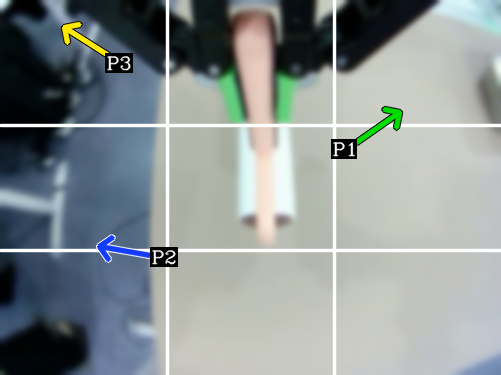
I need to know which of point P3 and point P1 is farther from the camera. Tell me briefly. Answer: That would be point P3.
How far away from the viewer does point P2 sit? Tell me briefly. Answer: It's 1121 mm away.
